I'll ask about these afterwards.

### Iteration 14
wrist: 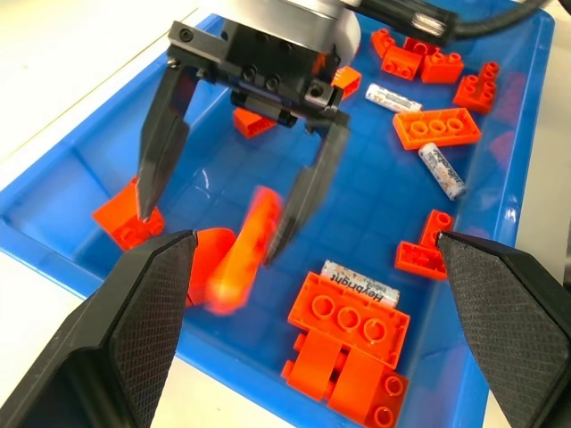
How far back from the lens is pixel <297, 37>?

10.3 cm

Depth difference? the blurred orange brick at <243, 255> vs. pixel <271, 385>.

4.0 cm

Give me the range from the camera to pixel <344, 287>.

19.1 cm

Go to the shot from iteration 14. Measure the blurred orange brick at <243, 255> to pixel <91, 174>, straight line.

10.3 cm


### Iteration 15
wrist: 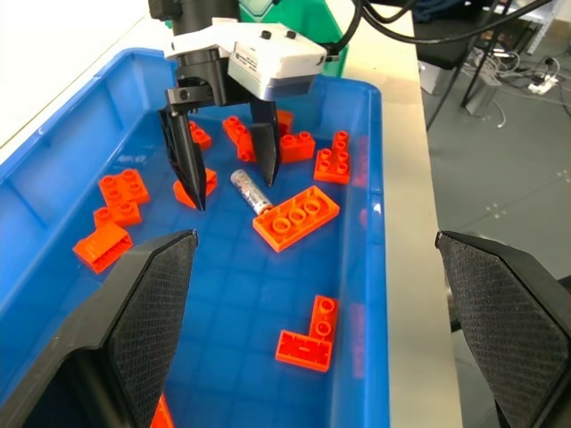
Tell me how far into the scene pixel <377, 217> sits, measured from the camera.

20.4 cm

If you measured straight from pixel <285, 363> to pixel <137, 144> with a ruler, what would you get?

22.4 cm

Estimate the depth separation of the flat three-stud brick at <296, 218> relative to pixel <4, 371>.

7.1 cm

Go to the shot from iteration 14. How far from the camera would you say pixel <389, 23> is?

10.9 cm

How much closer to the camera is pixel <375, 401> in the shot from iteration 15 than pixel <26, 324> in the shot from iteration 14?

4.3 cm

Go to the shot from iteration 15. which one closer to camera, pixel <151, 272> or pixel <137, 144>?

pixel <151, 272>

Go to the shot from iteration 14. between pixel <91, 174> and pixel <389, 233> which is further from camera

pixel <389, 233>

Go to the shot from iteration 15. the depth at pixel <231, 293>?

22.5 cm

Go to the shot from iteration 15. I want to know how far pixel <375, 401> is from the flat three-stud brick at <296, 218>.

14.0 cm

